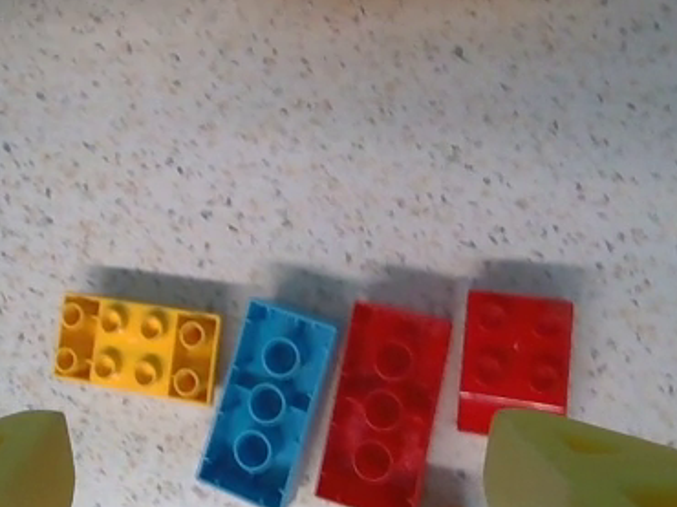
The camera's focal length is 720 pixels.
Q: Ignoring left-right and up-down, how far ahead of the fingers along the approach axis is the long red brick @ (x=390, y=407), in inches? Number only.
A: 4.1
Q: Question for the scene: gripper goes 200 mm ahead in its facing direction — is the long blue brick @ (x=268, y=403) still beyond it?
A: no
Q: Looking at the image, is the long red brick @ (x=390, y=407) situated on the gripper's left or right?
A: right
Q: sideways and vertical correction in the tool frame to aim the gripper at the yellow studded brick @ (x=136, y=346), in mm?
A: 48 to the left, 95 down
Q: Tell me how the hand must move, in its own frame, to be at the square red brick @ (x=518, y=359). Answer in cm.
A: 7.5 to the right, 7.3 down, 10.3 forward
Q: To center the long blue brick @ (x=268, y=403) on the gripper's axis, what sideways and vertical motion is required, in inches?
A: 0.1 to the left, 4.0 down
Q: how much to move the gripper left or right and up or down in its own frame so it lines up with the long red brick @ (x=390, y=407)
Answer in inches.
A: 1.5 to the right, 3.6 down
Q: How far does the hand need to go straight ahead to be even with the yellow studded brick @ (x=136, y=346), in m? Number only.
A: 0.135
